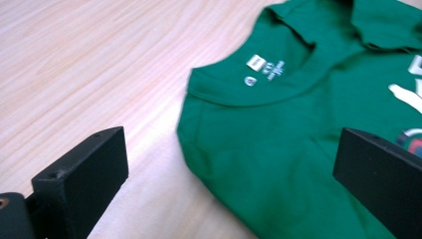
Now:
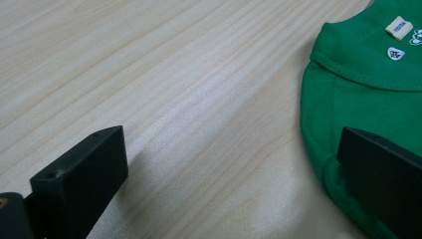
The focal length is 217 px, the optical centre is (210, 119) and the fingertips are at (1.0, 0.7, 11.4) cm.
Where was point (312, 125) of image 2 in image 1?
[184, 135]
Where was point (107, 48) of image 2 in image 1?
[58, 98]
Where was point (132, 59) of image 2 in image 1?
[74, 104]
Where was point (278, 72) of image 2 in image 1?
[169, 103]
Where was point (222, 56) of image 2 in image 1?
[134, 95]
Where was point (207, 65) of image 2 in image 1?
[124, 102]
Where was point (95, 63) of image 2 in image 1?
[49, 109]
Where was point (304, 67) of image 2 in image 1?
[184, 97]
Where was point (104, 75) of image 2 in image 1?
[55, 116]
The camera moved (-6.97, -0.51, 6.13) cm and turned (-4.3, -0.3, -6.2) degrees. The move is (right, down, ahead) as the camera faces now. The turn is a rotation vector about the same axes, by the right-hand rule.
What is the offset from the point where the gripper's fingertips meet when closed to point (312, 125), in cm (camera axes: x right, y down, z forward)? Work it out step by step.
Same point in image 1: (184, 135)
Lens distortion: small
Corrected for the turn = (184, 135) rotated by (4.3, 0.3, 6.2) degrees = (185, 116)
Shift in x = 185 - 312 = -127 px
Pixels from centre = 185 - 210 = -25 px
Depth = (focal length · move right - pixels from centre · move ahead) / shift = (217 · (-6.97) - (-25) · 6.13) / (-127) = (-1512.49 - (-153.25)) / (-127) = -1359.24 / (-127) = 10.7 cm
Right of the camera = (x - centre x) · depth / focal length = (312 - 210) · 10.7 / 217 = 5.0 cm
Down from the camera = (y - centre y) · depth / focal length = (125 - 119) · 10.7 / 217 = 0.3 cm
Offset = (right, down, depth) - fingertips = (5.0, 0.3, 10.7) - (1.0, 0.7, 11.4) = (4.0, -0.4, -0.7) cm
Between the fingers? maybe
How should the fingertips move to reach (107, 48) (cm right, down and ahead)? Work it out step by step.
Same point in image 1: (58, 98)
Lens distortion: small
Corrected for the turn = (58, 98) rotated by (4.3, 0.3, 6.2) degrees = (62, 65)
Shift in x = 62 - 107 = -45 px
Pixels from centre = 62 - 210 = -148 px
Depth = (focal length · move right - pixels from centre · move ahead) / shift = (217 · (-6.97) - (-148) · 6.13) / (-45) = (-1512.49 - (-907.24)) / (-45) = -605.25 / (-45) = 13.4 cm
Right of the camera = (x - centre x) · depth / focal length = (107 - 210) · 13.4 / 217 = -6.4 cm
Down from the camera = (y - centre y) · depth / focal length = (48 - 119) · 13.4 / 217 = -4.4 cm
Offset = (right, down, depth) - fingertips = (-6.4, -4.4, 13.4) - (1.0, 0.7, 11.4) = (-7.4, -5.1, 2.0) cm
Between the fingers? no
